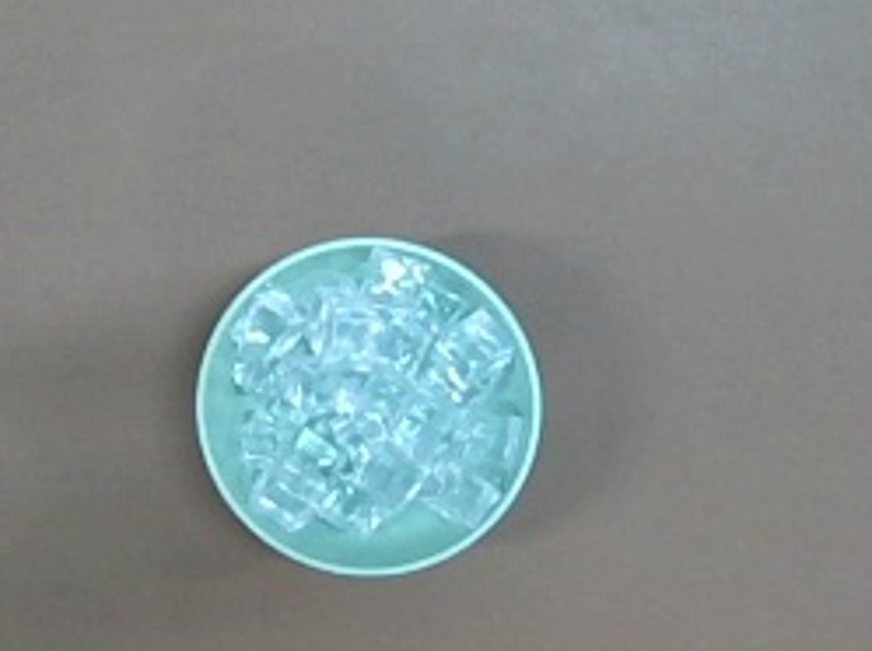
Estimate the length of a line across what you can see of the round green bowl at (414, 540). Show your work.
Real span ≈ 13.5 cm
Edges: (197, 407), (541, 407)
Span in pixels = 541 − 197 = 344 px
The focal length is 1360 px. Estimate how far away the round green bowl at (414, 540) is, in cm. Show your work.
Depth = focal length × real span ÷ span in pixels = 1360 × 13.5 ÷ 344 = 53.4 cm
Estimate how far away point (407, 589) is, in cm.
59.9
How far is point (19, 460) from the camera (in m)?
0.590
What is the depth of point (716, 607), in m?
0.599
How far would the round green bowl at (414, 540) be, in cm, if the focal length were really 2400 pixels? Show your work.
Depth = focal length × real span ÷ span in pixels = 2400 × 13.5 ÷ 344 = 94.2 cm
